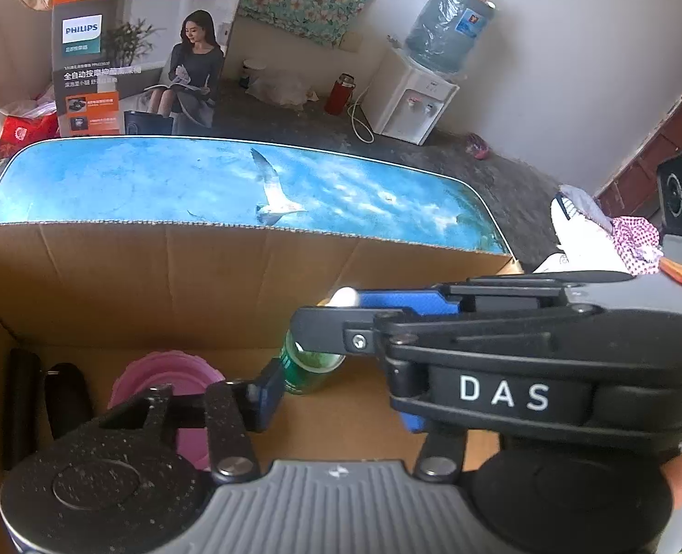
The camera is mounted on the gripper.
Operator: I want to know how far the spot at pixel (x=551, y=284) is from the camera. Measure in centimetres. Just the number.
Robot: 12.6
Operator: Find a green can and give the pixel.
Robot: (x=309, y=370)
